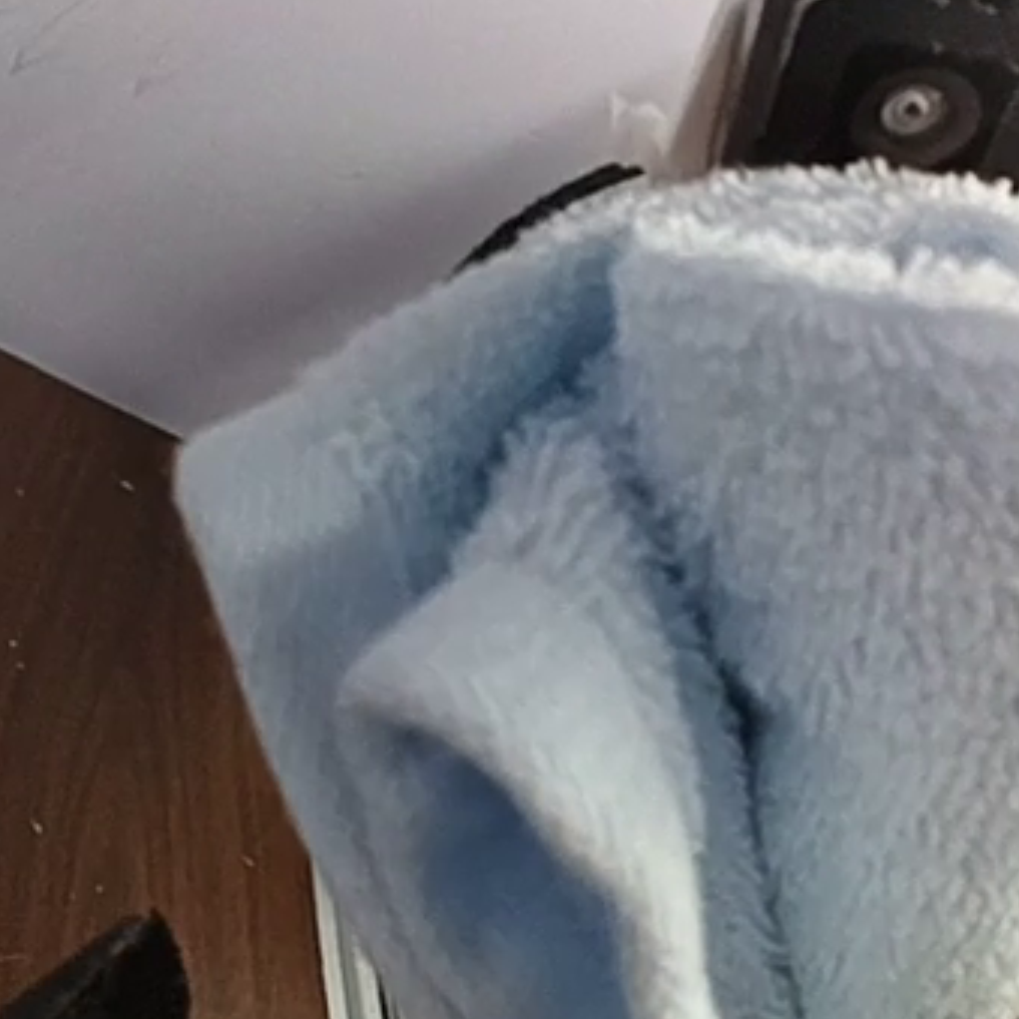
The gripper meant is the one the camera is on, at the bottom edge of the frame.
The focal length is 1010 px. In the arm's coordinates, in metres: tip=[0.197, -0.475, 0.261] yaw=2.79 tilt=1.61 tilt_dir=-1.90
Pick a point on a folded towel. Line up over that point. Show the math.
Folded towel: pixel (870, 620)
Going straight down, the gripper lands: below the image
Error right in the image ~ -0.016 m
Error up in the image ~ -0.011 m (measured parallel to the ground, though from here the point appears above the landing spot)
Image right, in the arm's axes = (cos(yaw), sin(yaw)) = (cos(2.79), sin(2.79)) = (-0.939, 0.344)
Image up, in the arm's axes = (-sin(yaw), cos(yaw)) = (-0.344, -0.939)
Move = error right * image right + error up * image up = -0.016 * (-0.939, 0.344) + (-0.011) * (-0.344, -0.939) = (0.019, 0.005) m
Target = tip + move = (0.197, -0.475) + (0.019, 0.005) = (0.216, -0.470) m
Length of the move = sqrt(0.019**2 + 0.005**2) = 0.01965 m
Already lined up (within 0.02 m)? 0.01965 < 0.02, so yes
